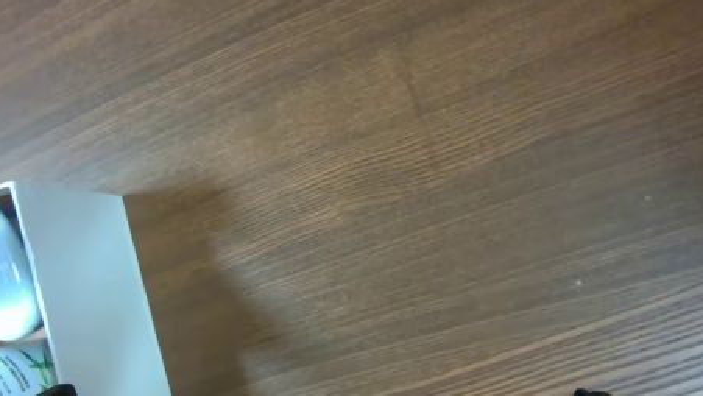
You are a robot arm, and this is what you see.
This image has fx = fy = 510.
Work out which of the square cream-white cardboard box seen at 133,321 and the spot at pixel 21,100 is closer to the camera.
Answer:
The square cream-white cardboard box seen at 133,321, I think.
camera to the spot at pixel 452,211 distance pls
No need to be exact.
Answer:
The depth is 34 centimetres.
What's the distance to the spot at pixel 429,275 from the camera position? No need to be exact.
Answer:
Looks like 34 centimetres.
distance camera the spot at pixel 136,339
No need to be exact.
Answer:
34 centimetres, roughly.
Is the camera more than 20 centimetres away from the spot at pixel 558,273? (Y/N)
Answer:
Y
